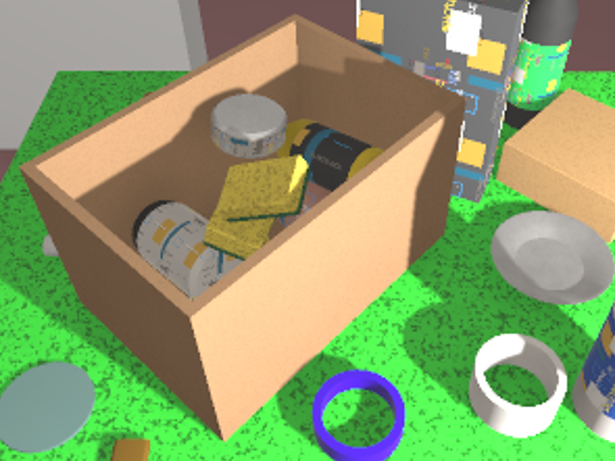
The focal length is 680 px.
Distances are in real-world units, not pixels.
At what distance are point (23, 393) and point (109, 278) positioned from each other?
0.192m

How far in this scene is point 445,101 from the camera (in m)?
0.732

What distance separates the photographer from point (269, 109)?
781 millimetres

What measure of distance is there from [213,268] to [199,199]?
0.567 feet

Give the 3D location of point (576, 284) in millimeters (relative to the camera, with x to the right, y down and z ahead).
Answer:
(327, 65, 819)

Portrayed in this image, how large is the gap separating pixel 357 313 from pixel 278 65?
325 mm

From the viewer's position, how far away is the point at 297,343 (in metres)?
0.721

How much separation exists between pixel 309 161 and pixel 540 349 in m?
0.322

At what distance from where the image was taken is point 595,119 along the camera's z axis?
922mm

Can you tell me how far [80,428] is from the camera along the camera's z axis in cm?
72.7

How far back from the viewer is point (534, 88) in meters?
0.959

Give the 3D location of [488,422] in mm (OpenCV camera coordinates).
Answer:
(187, 196, 705)

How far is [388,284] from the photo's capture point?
83.1 cm

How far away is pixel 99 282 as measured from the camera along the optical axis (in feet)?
2.320

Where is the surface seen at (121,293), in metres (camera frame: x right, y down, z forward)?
(-0.175, 0.059, 0.663)

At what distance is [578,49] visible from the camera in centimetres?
258.0
